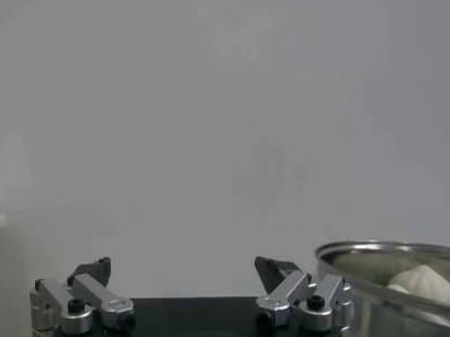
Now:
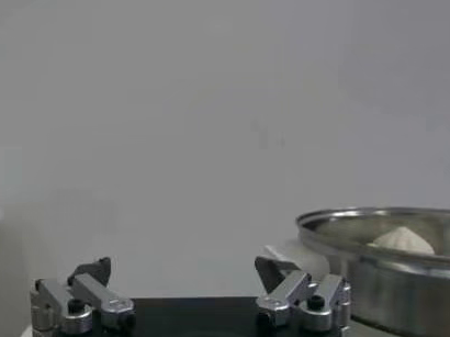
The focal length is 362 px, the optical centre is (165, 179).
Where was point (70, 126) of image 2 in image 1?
[83, 134]
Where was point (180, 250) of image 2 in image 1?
[187, 270]
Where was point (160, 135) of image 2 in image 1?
[175, 150]
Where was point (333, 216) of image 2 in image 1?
[353, 249]
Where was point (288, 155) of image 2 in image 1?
[305, 179]
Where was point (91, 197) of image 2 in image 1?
[99, 208]
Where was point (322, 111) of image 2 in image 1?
[343, 136]
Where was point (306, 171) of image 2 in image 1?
[323, 197]
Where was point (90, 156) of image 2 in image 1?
[101, 166]
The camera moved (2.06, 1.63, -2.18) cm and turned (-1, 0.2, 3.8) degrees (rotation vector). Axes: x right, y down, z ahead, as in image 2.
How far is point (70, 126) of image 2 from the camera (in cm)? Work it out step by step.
Same point in image 1: (83, 134)
Lens distortion: small
Corrected for the turn = (83, 134) rotated by (1, -0.2, -3.8) degrees = (78, 133)
Parallax in x = 78 - 70 = 8 px, too small to triangulate
Depth ≈ 67.1 cm
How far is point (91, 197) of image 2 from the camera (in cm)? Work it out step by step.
Same point in image 1: (99, 208)
Lens distortion: small
Corrected for the turn = (99, 208) rotated by (1, -0.2, -3.8) degrees = (100, 206)
Parallax in x = 100 - 91 = 9 px, too small to triangulate
Depth ≈ 68.1 cm
